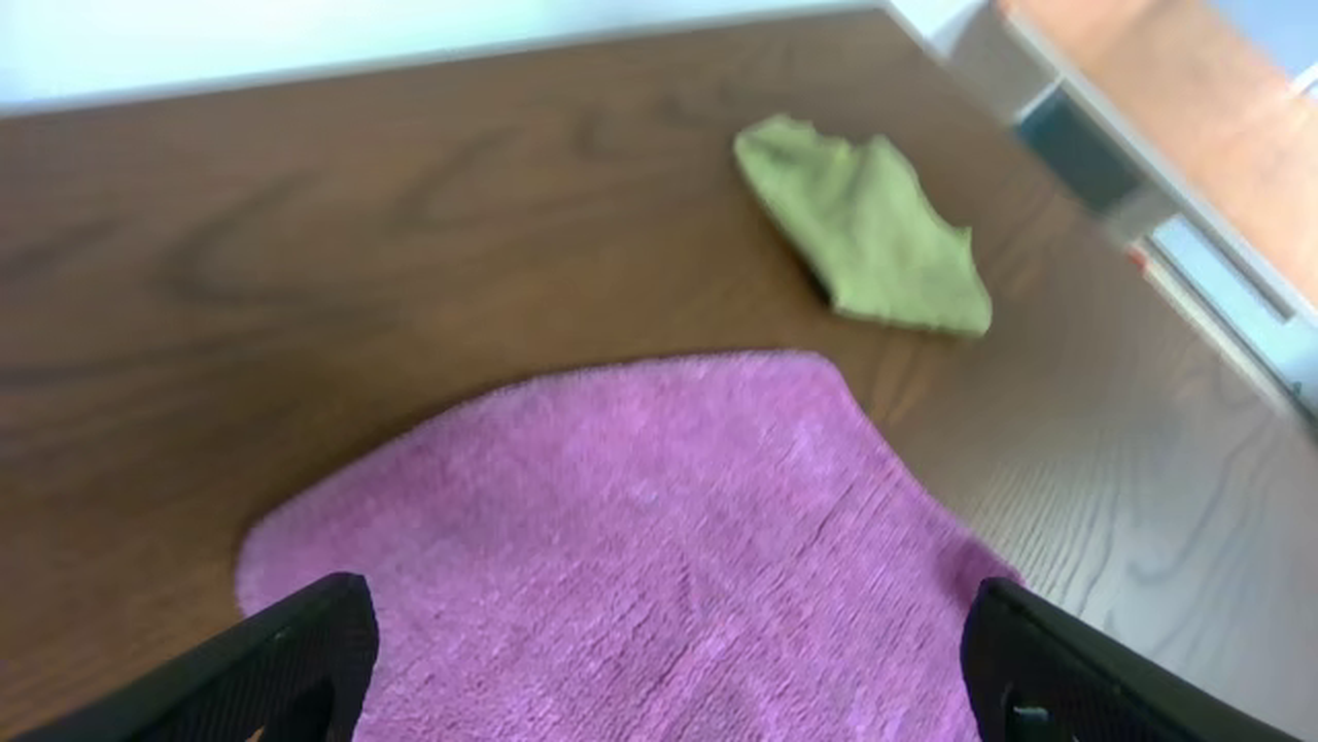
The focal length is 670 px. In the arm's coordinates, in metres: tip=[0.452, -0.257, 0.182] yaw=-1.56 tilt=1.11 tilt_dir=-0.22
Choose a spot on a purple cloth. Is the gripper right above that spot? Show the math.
Purple cloth: at (666, 563)
Where the gripper would land: (435, 737)
Gap right in the image ≈ 0.090 m
Gap up in the image ≈ 0.076 m
Image right, in the arm's axes = (cos(yaw), sin(yaw)) = (cos(-1.56), sin(-1.56)) = (0.011, -1.000)
Image up, in the arm's axes = (-sin(yaw), cos(yaw)) = (1.000, 0.011)
Move = gap right × image right + gap up × image up = 0.090 × (0.011, -1.000) + 0.076 × (1.000, 0.011) = (0.077, -0.089) m
New position = tip + move = (0.452, -0.257) + (0.077, -0.089) = (0.529, -0.346) m
Distance to move = √(0.077² + (-0.089)²) = 0.118 m
Lined up (within 0.02 m)? 0.118 ≥ 0.02, so no
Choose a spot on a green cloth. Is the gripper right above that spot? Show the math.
Green cloth: at (839, 194)
Where the gripper would land: (435, 737)
Gap right in the image ≈ 0.210 m
Gap up in the image ≈ 0.355 m
Image right, in the arm's axes = (cos(yaw), sin(yaw)) = (cos(-1.56), sin(-1.56)) = (0.011, -1.000)
Image up, in the arm's axes = (-sin(yaw), cos(yaw)) = (1.000, 0.011)
Move = gap right × image right + gap up × image up = 0.210 × (0.011, -1.000) + 0.355 × (1.000, 0.011) = (0.357, -0.206) m
New position = tip + move = (0.452, -0.257) + (0.357, -0.206) = (0.809, -0.463) m
Distance to move = √(0.357² + (-0.206)²) = 0.412 m
Lined up (within 0.02 m)? 0.412 ≥ 0.02, so no
